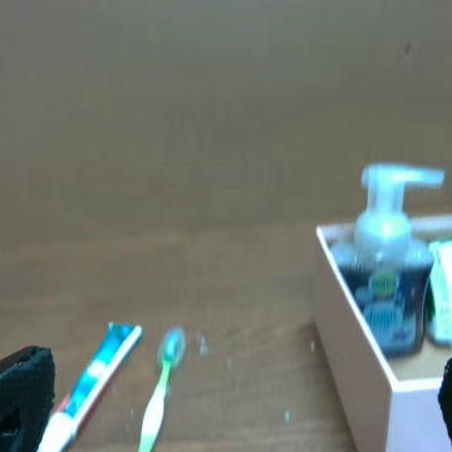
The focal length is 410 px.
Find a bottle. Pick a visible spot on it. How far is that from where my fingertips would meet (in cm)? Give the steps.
Where the fingertips would meet: at (241, 371), depth ≈ 9.5 cm
Bottle: at (387, 274), depth ≈ 31.8 cm
Ahead = object depth − fingertip depth = 31.8 − 9.5 = 22.3 cm
Right of the fingertips ≈ 11.1 cm
Down from the fingertips ≈ 0.3 cm
Distance = √(ahead² + right² + down²) = √(22.3² + 11.1² + 0.3²) = 24.9 cm
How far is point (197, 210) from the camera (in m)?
0.626
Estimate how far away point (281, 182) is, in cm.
61.6
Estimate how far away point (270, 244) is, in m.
0.571
